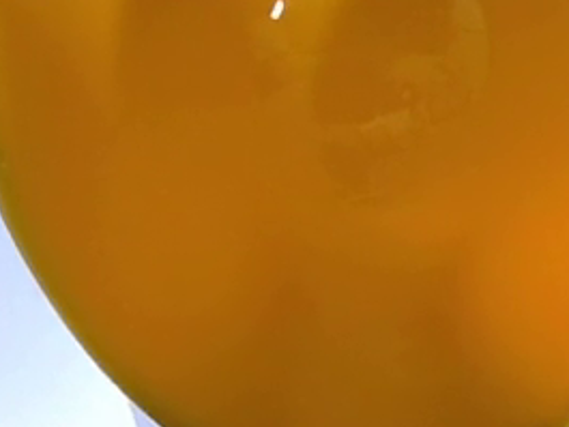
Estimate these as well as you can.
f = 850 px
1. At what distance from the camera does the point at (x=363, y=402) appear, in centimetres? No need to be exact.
Estimated at 7 centimetres.
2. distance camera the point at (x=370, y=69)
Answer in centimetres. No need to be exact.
Roughly 7 centimetres.
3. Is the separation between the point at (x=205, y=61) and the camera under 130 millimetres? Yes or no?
yes
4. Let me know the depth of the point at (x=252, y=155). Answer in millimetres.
71 millimetres from the camera.
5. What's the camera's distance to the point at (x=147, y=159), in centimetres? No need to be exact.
Somewhere near 7 centimetres.
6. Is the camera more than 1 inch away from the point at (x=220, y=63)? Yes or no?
yes
